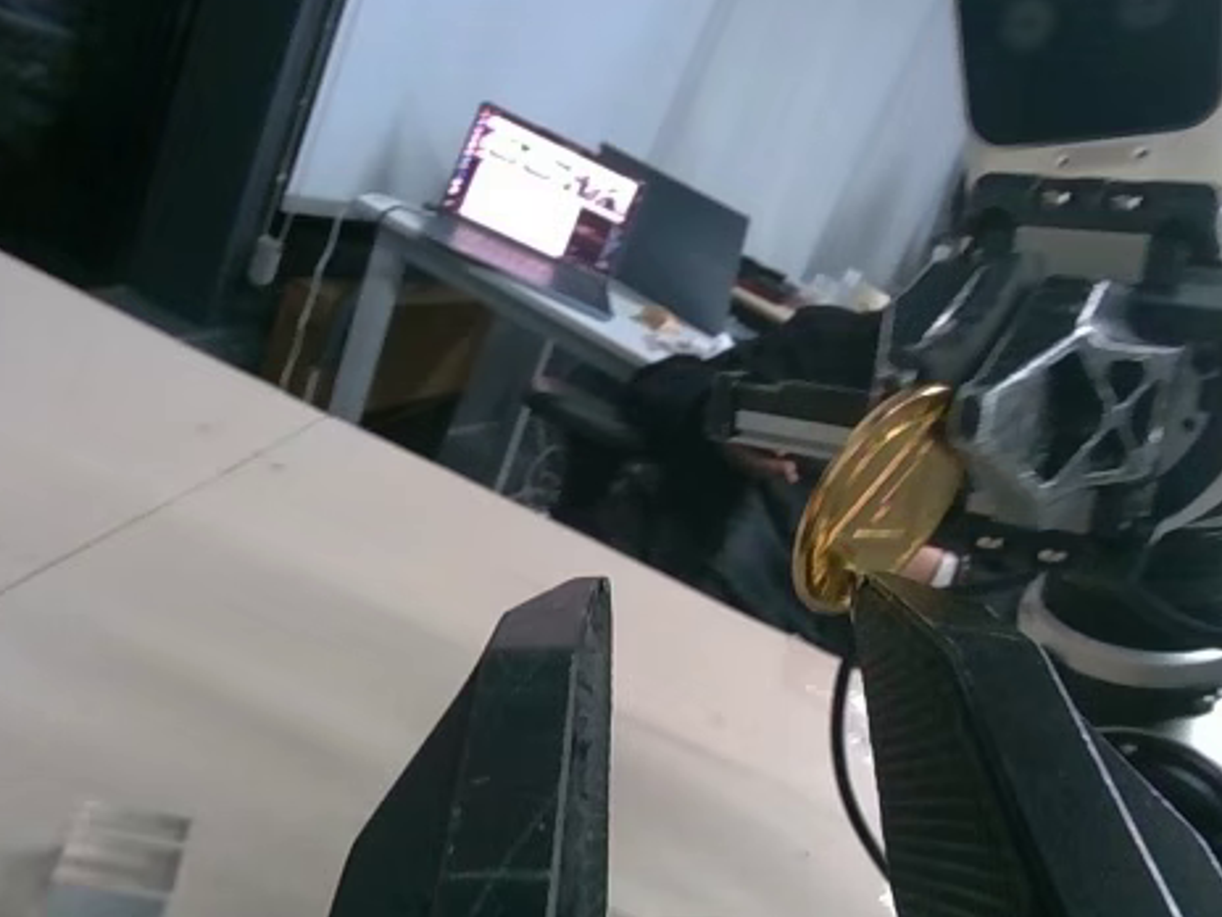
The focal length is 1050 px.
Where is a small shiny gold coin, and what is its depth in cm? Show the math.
Position in the image: (886, 494)
Edge pixels: (809, 604), (950, 400)
Apparent span = √((950 - 809)² + (604 - 400)²) = 248 px
Actual span ≈ 2.4 cm
Distance = focal length × actual span / apparent span = 1050 × 2.4 / 248 = 10.2 cm
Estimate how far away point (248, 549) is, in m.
0.46
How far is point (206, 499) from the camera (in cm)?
48.2
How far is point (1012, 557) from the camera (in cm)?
13.4
